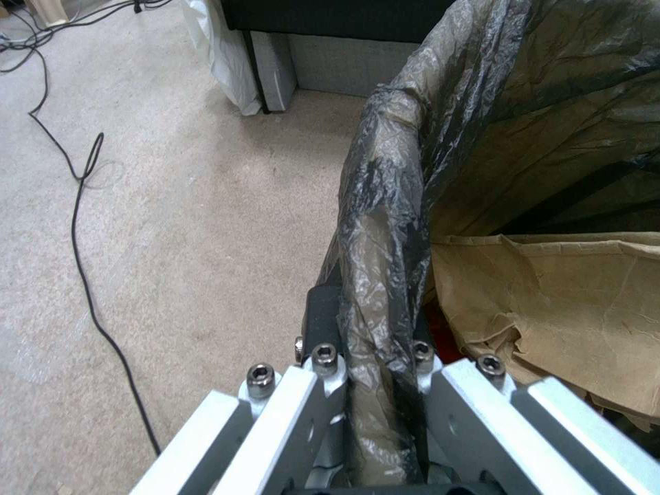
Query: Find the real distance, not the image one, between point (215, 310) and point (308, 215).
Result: 21.4 centimeters
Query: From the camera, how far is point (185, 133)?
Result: 82.9 centimeters
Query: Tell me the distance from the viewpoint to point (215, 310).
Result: 56.7 centimeters
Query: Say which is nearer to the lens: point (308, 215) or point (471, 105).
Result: Point (471, 105)
